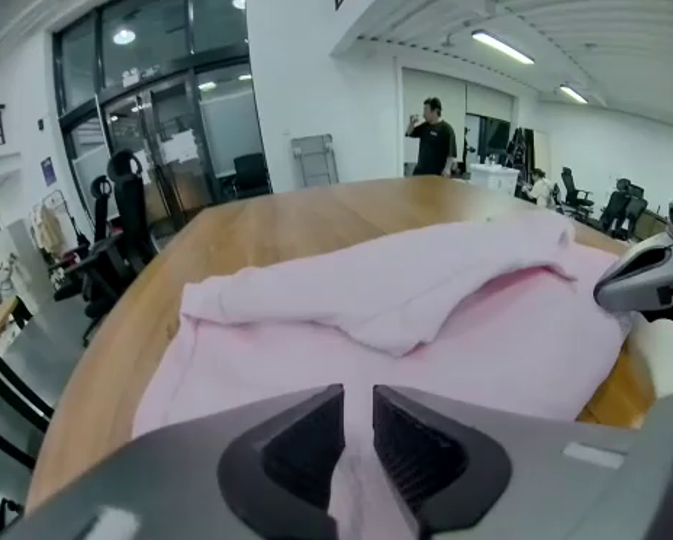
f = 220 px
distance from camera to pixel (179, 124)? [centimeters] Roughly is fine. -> 275 cm
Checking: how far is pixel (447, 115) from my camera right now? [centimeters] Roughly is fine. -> 364 cm
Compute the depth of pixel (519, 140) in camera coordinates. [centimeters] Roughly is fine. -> 381 cm
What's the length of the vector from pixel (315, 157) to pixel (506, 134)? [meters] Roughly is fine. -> 4.91 m
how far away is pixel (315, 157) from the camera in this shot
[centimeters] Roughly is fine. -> 330 cm
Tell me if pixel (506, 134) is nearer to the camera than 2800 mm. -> no
